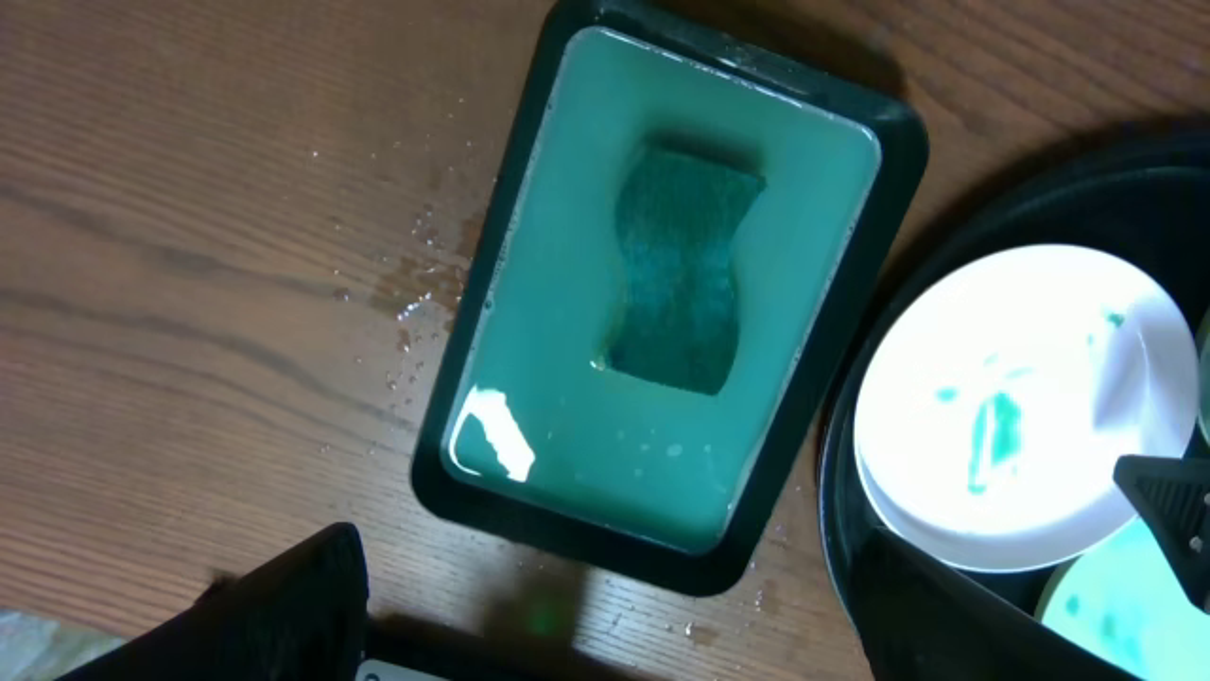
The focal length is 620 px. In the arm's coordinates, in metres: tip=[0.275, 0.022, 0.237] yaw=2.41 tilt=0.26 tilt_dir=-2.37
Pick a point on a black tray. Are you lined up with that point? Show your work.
Black tray: at (1120, 205)
Spot straight below the gripper: (599, 315)
Gap right in the image: about 0.274 m
Gap up in the image: about 0.063 m
Image right, in the arm's axes = (cos(yaw), sin(yaw)) = (cos(2.41), sin(2.41)) = (-0.744, 0.668)
Image up, in the arm's axes = (-sin(yaw), cos(yaw)) = (-0.668, -0.744)
Move = gap right * image right + gap up * image up = 0.274 * (-0.744, 0.668) + 0.063 * (-0.668, -0.744) = (-0.246, 0.136) m
Target = tip + move = (0.275, 0.022) + (-0.246, 0.136) = (0.029, 0.158) m
Length of the move = sqrt((-0.246)^2 + 0.136^2) = 0.281 m
Lined up (within 0.02 m)? 0.281 >= 0.02, so no
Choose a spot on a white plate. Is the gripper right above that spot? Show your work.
White plate: at (1031, 381)
Spot straight below the gripper: (599, 315)
Gap right in the image: about 0.242 m
Gap up in the image: about -0.034 m
Image right, in the arm's axes = (cos(yaw), sin(yaw)) = (cos(2.41), sin(2.41)) = (-0.744, 0.668)
Image up, in the arm's axes = (-sin(yaw), cos(yaw)) = (-0.668, -0.744)
Move = gap right * image right + gap up * image up = 0.242 * (-0.744, 0.668) + (-0.034) * (-0.668, -0.744) = (-0.157, 0.187) m
Target = tip + move = (0.275, 0.022) + (-0.157, 0.187) = (0.118, 0.209) m
Length of the move = sqrt((-0.157)^2 + 0.187^2) = 0.244 m
Lined up (within 0.02 m)? 0.244 >= 0.02, so no
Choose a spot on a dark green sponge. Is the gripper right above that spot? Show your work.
Dark green sponge: at (687, 197)
Spot straight below the gripper: (599, 315)
Gap right in the image: about 0.042 m
Gap up in the image: about 0.062 m
Image right, in the arm's axes = (cos(yaw), sin(yaw)) = (cos(2.41), sin(2.41)) = (-0.744, 0.668)
Image up, in the arm's axes = (-sin(yaw), cos(yaw)) = (-0.668, -0.744)
Move = gap right * image right + gap up * image up = 0.042 * (-0.744, 0.668) + 0.062 * (-0.668, -0.744) = (-0.073, -0.018) m
Target = tip + move = (0.275, 0.022) + (-0.073, -0.018) = (0.202, 0.004) m
Length of the move = sqrt((-0.073)^2 + (-0.018)^2) = 0.075 m
Lined up (within 0.02 m)? 0.075 >= 0.02, so no
